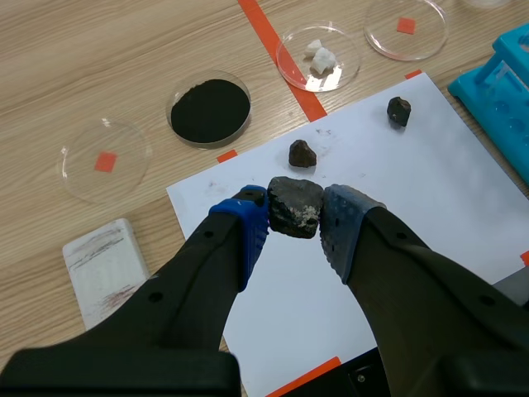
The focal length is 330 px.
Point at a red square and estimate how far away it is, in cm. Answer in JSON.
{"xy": [107, 159], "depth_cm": 33.4}
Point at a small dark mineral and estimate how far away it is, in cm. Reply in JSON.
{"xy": [294, 200], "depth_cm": 13.8}
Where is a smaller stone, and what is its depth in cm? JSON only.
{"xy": [302, 156], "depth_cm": 30.5}
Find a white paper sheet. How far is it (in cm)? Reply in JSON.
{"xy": [294, 318], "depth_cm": 27.5}
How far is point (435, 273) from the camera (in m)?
0.08
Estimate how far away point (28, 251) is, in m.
0.31
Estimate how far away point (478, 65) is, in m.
0.35
